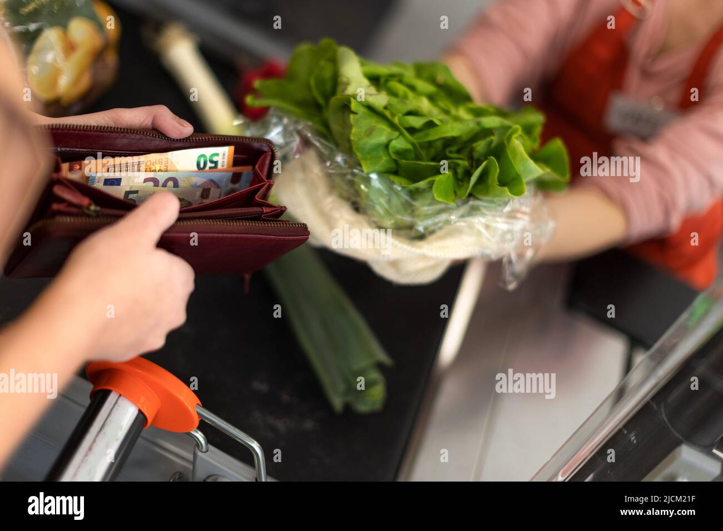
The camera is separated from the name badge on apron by 40.8 in.
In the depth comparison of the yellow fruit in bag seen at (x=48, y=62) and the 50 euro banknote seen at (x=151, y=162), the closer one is the 50 euro banknote.
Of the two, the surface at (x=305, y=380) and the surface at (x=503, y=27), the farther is the surface at (x=503, y=27).
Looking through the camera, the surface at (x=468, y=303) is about 37.2 in away.
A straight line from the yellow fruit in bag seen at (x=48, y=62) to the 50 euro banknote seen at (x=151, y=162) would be 9.9 in long.
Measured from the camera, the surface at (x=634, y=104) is 40.7 in away.
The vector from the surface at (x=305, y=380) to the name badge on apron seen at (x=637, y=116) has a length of 19.3 in.
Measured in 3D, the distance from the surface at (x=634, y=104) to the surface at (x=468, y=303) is 11.9 in.
